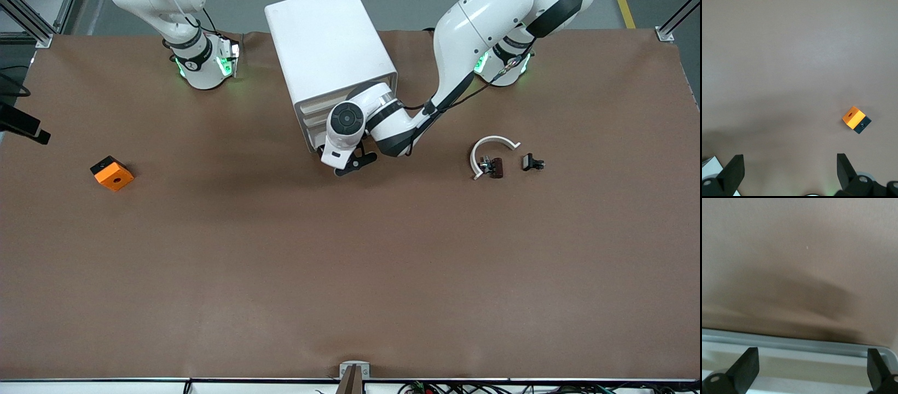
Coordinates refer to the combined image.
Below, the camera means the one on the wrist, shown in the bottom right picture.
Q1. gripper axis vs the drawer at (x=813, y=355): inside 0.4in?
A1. No.

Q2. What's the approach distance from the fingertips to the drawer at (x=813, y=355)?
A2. Looks like 5.1cm.

